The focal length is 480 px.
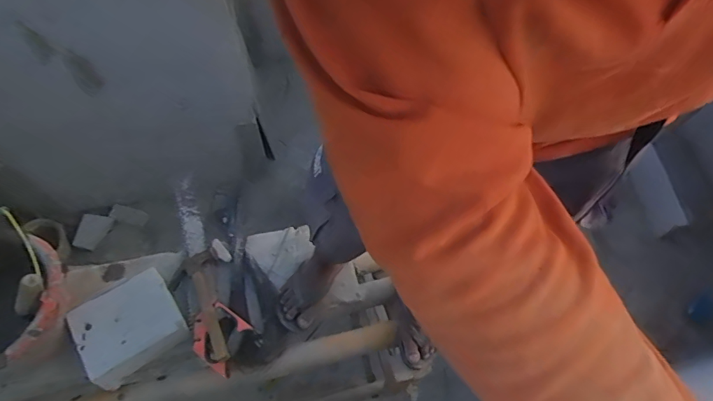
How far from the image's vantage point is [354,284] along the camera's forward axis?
1.165 m

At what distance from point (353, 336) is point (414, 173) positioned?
3.264 feet

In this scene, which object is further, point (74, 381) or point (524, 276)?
point (74, 381)

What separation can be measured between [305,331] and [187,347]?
10.68 inches

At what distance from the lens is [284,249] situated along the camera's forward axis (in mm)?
1191

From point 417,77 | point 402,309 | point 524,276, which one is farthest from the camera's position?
point 402,309

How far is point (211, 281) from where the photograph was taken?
44.16 inches

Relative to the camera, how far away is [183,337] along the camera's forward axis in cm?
104.4

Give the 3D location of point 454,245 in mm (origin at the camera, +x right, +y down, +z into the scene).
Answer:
(41, 19, 199)

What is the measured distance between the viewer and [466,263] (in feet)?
0.639

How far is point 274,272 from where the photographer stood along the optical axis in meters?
1.152

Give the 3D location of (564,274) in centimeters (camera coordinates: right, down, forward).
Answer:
(8.9, 3.2, 20.5)

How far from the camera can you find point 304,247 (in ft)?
3.921

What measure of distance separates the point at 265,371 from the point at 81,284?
48.3cm

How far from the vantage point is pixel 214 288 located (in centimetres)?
111.1

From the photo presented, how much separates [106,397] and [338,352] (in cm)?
51.8

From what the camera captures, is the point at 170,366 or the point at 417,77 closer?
the point at 417,77

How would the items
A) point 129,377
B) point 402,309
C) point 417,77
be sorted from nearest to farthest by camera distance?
point 417,77 → point 129,377 → point 402,309

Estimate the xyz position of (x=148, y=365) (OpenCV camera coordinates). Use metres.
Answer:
(-0.455, 0.360, 1.046)

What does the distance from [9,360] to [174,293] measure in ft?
1.052

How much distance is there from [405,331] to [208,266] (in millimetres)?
491

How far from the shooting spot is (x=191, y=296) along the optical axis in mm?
1094

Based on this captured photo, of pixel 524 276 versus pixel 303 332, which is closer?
pixel 524 276
